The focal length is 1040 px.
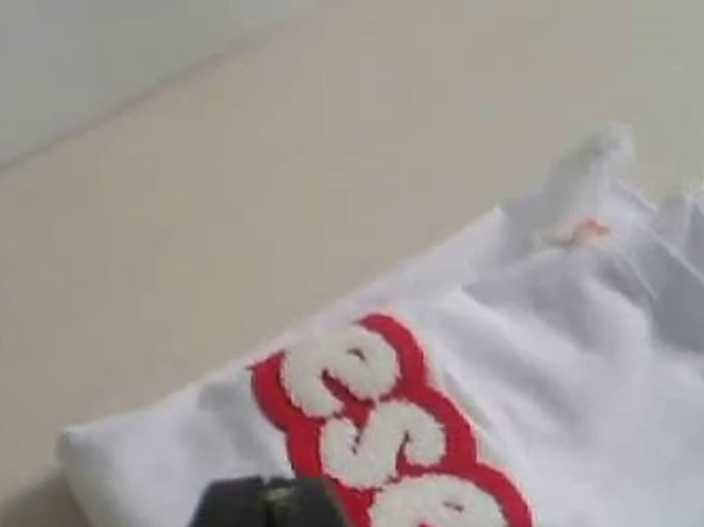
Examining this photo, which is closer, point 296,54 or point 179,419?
point 179,419

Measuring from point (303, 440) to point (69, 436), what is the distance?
97 mm

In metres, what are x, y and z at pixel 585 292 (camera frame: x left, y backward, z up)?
(-0.101, -0.470, -0.013)

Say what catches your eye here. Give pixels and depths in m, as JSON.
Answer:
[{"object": "small orange tag", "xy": [592, 230], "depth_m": 0.498}]

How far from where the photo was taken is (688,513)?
410mm

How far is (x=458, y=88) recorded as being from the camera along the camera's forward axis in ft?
1.979

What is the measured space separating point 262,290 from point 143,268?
0.061 m

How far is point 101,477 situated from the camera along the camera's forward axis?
16.06 inches

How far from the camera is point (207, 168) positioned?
55.6cm

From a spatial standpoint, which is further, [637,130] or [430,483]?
[637,130]

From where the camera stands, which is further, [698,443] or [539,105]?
[539,105]

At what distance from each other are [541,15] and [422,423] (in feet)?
1.041

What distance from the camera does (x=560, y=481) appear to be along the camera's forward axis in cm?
41.7

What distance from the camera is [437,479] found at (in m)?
0.414

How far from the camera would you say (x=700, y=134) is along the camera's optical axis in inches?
22.64

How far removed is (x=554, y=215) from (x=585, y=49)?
6.03 inches

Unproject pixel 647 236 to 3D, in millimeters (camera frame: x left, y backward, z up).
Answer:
(-132, -489, 12)

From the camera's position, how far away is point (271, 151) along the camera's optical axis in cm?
56.6
